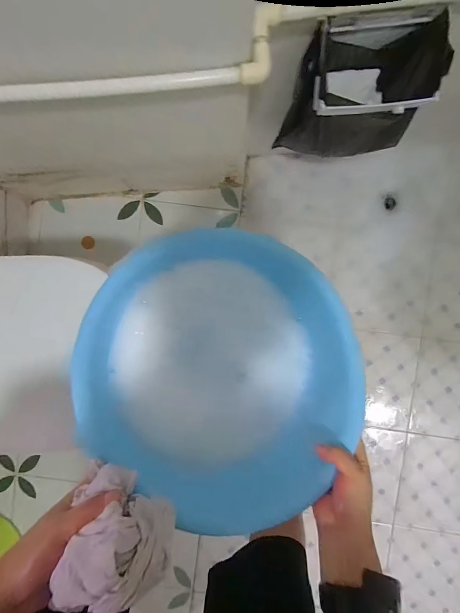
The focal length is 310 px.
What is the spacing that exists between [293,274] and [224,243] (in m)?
0.11

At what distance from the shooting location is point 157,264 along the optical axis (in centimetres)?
43.5

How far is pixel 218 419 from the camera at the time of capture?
0.46 meters

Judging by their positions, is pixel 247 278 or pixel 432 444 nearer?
pixel 247 278

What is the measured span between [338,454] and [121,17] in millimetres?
650

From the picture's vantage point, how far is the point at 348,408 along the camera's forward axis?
1.352 ft

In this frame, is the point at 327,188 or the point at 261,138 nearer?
the point at 261,138

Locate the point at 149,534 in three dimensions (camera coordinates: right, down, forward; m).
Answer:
(-0.078, 0.220, 0.294)

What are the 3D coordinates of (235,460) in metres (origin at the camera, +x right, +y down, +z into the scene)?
(0.007, 0.224, 0.445)

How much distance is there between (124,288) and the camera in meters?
0.42

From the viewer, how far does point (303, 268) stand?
0.45 m

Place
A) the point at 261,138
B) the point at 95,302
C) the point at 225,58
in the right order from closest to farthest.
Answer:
the point at 95,302 → the point at 225,58 → the point at 261,138

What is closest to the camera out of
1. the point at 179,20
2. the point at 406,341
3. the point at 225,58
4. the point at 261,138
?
the point at 179,20

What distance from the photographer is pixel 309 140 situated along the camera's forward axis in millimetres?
691

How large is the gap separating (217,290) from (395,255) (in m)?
0.74

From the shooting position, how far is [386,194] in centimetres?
94.0

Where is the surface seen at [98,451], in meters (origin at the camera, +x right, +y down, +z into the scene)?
(-0.164, 0.181, 0.381)

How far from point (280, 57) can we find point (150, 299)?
0.64m

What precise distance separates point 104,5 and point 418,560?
1.56 metres

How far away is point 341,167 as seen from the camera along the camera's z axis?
0.93 metres

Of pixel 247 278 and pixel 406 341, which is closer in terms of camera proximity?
pixel 247 278

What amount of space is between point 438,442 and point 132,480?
3.416 ft

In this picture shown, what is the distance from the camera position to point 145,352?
44.0cm
